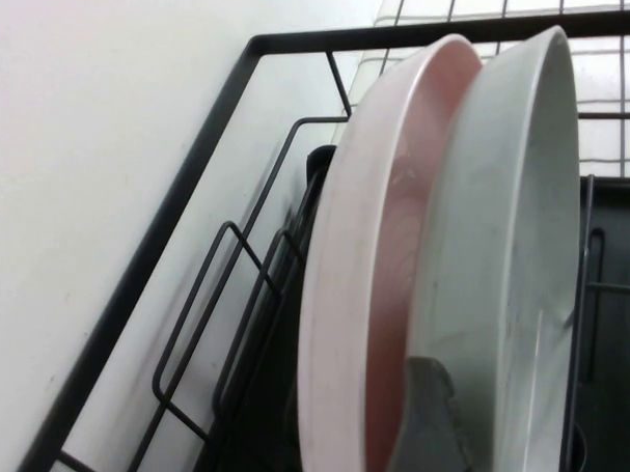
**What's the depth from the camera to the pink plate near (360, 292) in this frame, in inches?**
Looks like 4.7 inches.

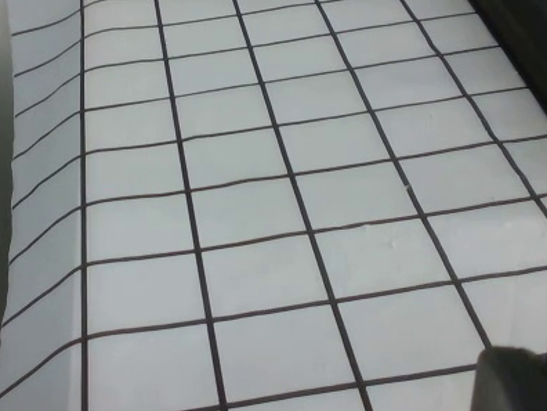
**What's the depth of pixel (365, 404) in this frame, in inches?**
Looks like 11.4 inches.

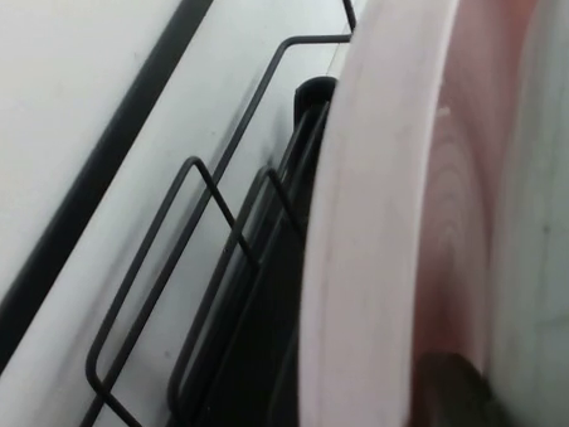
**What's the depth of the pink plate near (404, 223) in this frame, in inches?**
Looks like 3.8 inches.

